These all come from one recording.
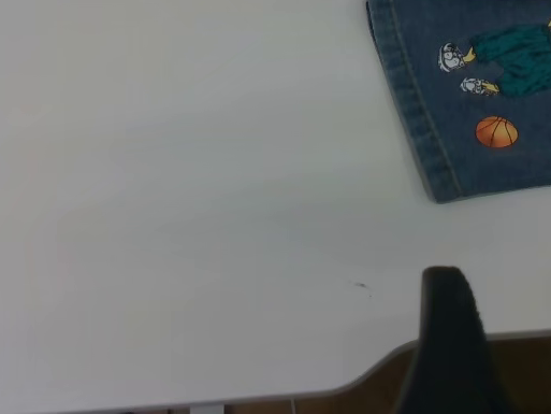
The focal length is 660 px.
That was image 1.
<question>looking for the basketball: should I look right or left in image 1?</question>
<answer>right</answer>
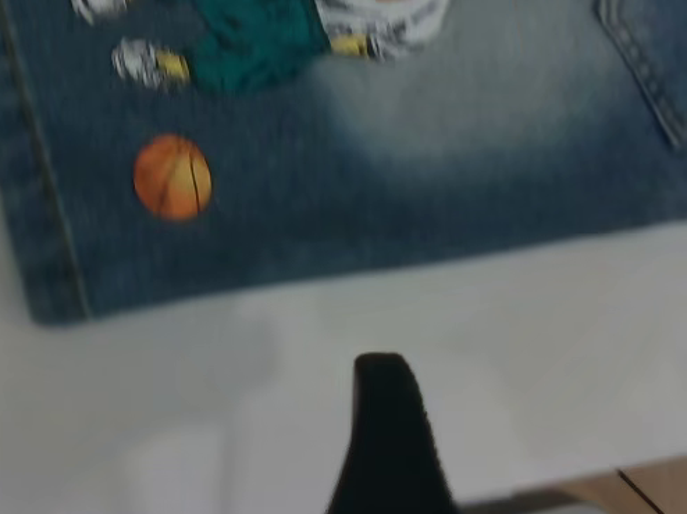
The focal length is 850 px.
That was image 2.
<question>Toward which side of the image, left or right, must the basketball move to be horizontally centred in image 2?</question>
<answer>right</answer>
